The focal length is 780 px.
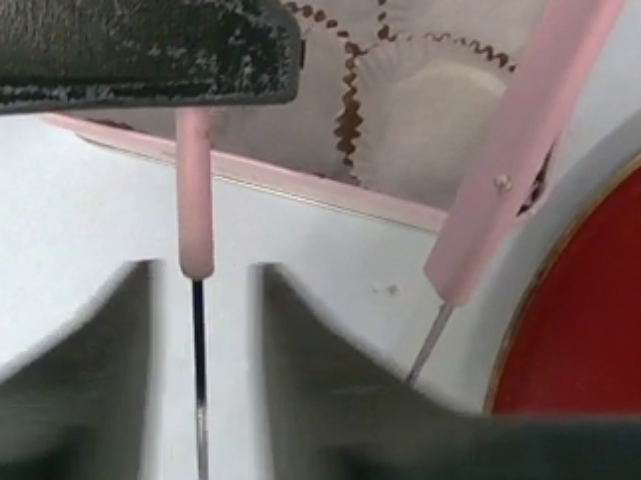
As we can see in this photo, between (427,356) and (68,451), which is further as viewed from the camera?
(427,356)

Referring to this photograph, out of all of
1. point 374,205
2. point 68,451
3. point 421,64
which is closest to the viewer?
point 68,451

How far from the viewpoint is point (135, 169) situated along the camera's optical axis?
0.984 feet

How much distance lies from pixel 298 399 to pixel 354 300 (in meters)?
0.209

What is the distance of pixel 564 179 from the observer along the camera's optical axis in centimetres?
29.5

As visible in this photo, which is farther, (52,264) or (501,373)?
(52,264)

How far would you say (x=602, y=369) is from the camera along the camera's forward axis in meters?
0.288

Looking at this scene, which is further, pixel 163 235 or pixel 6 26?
pixel 163 235

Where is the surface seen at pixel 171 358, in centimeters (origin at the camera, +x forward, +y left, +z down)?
(29.6, 5.7, 4.5)

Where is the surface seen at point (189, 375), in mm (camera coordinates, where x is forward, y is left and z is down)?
(296, 50, 52)

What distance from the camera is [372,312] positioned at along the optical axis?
0.295m

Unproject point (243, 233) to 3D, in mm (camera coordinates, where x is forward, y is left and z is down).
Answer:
(298, 30, -3)

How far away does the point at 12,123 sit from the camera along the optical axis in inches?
11.90

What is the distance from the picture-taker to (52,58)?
100mm

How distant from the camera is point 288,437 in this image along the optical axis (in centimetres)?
9.5

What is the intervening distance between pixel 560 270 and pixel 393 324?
6.0 centimetres

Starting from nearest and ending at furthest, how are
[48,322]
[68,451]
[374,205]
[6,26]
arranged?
[68,451] → [6,26] → [374,205] → [48,322]

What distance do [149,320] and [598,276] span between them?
20.3 cm

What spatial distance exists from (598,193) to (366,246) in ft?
0.266

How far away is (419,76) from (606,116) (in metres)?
0.072

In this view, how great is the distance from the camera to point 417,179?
28.6 cm

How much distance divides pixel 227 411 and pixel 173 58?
21.0 centimetres

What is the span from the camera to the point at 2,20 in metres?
0.097
